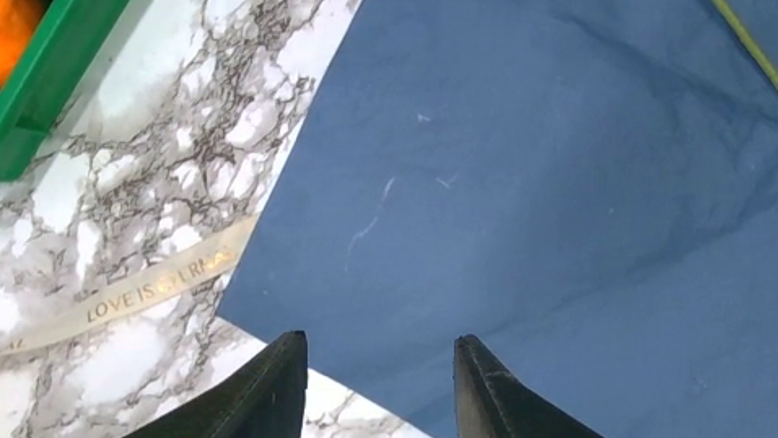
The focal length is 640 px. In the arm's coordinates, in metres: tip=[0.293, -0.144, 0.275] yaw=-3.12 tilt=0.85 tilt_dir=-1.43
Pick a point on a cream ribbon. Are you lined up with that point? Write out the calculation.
Cream ribbon: pixel (202, 262)
Going straight down, the gripper lands at: (450, 284)
Gap right in the picture ≈ -0.166 m
Gap up in the picture ≈ 0.014 m
Picture right, in the arm's axes = (cos(yaw), sin(yaw)) = (cos(-3.12), sin(-3.12)) = (-1.000, -0.022)
Picture up, in the arm's axes = (-sin(yaw), cos(yaw)) = (0.022, -1.000)
Move = gap right × picture right + gap up × picture up = -0.166 × (-1.000, -0.022) + 0.014 × (0.022, -1.000) = (0.166, -0.010) m
Target = tip + move = (0.293, -0.144) + (0.166, -0.010) = (0.459, -0.154) m
Distance to move = √(0.166² + (-0.010)²) = 0.166 m
Lined up (within 0.02 m)? 0.166 ≥ 0.02, so no
